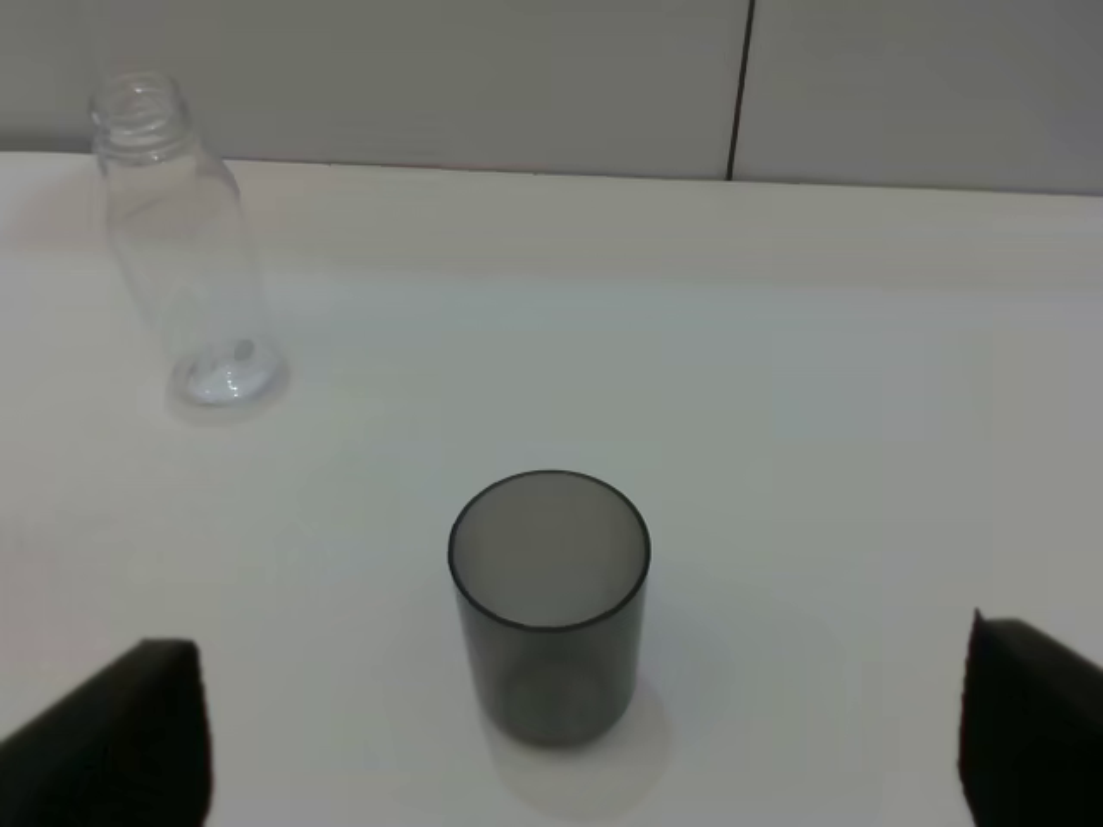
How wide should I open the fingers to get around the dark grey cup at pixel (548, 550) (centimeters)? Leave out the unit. 6.4
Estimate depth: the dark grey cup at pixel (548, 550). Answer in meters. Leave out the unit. 0.387
